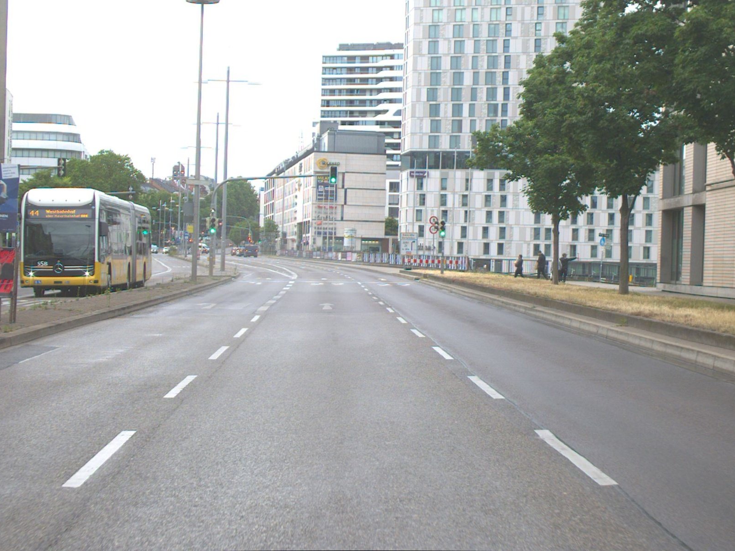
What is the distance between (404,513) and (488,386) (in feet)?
30.5

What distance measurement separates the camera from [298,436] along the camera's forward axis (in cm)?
1337

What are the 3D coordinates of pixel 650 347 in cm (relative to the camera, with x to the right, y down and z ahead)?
(458, 115, 2550)

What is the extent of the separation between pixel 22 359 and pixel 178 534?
14.0m

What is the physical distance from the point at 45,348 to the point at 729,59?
1664 centimetres

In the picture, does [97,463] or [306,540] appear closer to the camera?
[306,540]

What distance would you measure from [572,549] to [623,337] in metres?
20.0

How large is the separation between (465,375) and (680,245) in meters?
50.2

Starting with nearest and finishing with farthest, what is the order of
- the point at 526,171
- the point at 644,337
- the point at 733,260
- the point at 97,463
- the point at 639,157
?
the point at 97,463
the point at 644,337
the point at 639,157
the point at 733,260
the point at 526,171

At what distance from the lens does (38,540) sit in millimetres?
8315

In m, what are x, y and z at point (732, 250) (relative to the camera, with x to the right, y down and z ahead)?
(13.62, -0.95, 58.93)

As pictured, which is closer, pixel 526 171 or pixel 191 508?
pixel 191 508

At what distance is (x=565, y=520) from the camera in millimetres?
9154

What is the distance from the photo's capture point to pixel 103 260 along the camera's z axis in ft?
164

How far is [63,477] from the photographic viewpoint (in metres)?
10.6

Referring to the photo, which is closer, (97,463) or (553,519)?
(553,519)

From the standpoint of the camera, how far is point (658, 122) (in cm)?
5080

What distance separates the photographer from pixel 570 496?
33.1 feet

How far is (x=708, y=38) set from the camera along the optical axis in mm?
32857

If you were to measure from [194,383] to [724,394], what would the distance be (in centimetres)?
622

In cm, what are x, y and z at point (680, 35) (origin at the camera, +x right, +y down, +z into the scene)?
(692, -529, 3493)

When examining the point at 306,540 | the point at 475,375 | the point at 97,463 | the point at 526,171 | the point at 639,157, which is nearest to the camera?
the point at 306,540

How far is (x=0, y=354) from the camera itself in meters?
22.1
